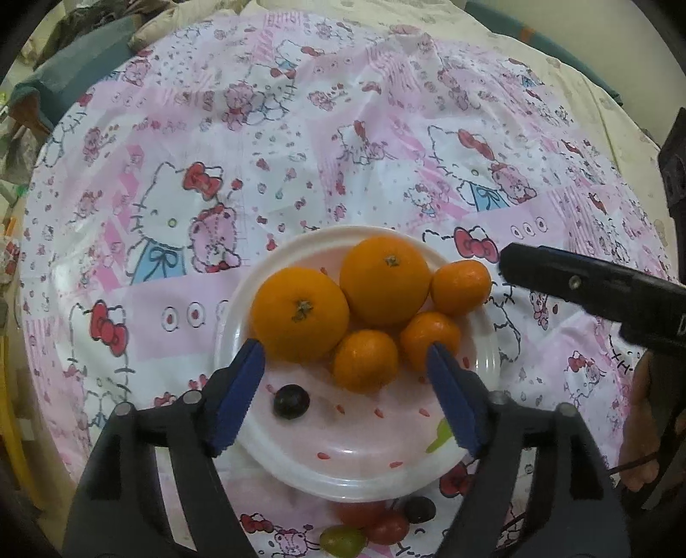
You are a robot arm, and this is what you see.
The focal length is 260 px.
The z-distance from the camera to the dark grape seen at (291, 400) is 15.4 cm.
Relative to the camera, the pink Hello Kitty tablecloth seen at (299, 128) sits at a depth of 25.4 cm.
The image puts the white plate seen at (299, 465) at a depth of 13.1 cm.
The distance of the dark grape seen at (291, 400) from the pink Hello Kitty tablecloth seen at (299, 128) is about 26.1 cm.
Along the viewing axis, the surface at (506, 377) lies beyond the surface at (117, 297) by 2.8 cm.
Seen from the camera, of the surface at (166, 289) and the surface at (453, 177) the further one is the surface at (453, 177).
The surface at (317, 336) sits 14.9 cm from the camera.
